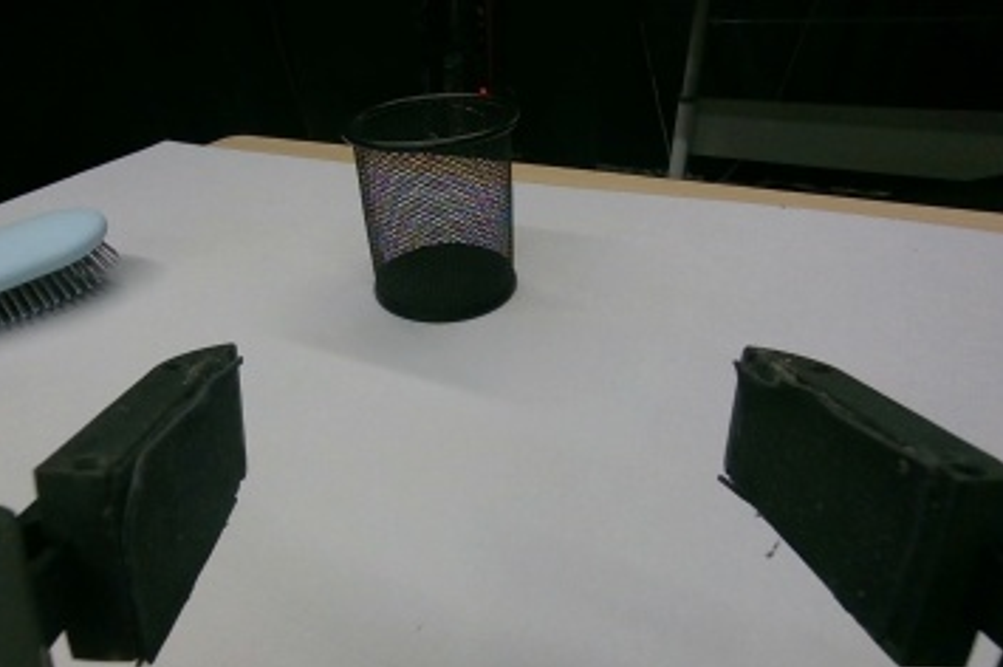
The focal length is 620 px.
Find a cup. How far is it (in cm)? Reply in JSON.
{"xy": [425, 281], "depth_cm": 32.0}
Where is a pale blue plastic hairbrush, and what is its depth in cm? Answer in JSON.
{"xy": [18, 272], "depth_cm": 34.8}
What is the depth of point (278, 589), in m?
0.21
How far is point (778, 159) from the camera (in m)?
1.52
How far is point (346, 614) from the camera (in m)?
0.20
